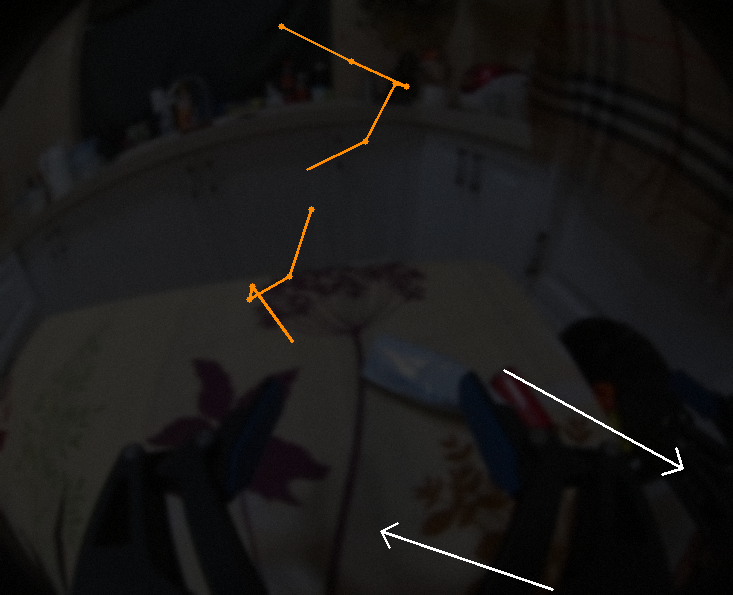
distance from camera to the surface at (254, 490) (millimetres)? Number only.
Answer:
130
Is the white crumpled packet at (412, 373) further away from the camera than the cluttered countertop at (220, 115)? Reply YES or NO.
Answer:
NO
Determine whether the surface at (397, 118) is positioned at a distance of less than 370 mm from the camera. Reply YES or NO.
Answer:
NO
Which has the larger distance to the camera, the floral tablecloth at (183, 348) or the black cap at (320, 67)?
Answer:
black cap
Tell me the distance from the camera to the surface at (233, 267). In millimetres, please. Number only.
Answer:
997
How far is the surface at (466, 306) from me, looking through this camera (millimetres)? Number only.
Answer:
250
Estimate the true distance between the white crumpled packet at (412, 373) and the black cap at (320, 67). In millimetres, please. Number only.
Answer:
1563
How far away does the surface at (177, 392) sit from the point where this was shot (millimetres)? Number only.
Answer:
178
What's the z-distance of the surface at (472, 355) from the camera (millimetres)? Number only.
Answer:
207
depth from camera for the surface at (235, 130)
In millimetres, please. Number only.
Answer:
675
